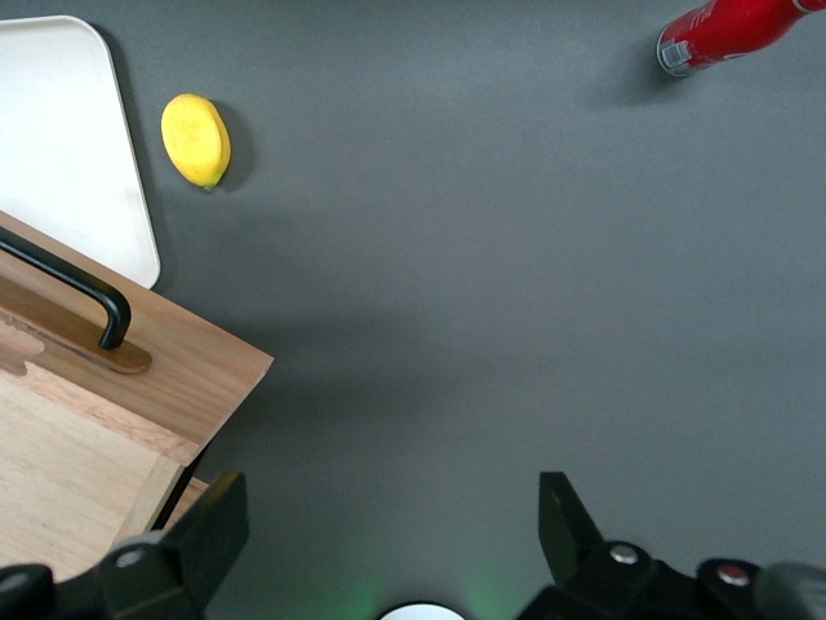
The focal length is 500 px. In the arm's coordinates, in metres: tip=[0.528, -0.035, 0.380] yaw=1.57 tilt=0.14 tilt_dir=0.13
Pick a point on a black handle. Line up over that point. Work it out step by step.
Black handle: pixel (21, 248)
Going straight down, the gripper lands at: (404, 265)
Offset right in the image ~ -0.185 m
Offset up in the image ~ 0.062 m
Image right, in the arm's axes = (cos(yaw), sin(yaw)) = (cos(1.57), sin(1.57)) = (0.001, 1.000)
Image up, in the arm's axes = (-sin(yaw), cos(yaw)) = (-1.000, 0.001)
Move = offset right * image right + offset up * image up = -0.185 * (0.001, 1.000) + 0.062 * (-1.000, 0.001) = (-0.062, -0.185) m
Goal = tip + move = (0.528, -0.035) + (-0.062, -0.185) = (0.466, -0.220) m
Length of the move = sqrt((-0.062)**2 + (-0.185)**2) = 0.195 m
Lined up before moving (within 0.02 m)? 0.195 >= 0.02, so no
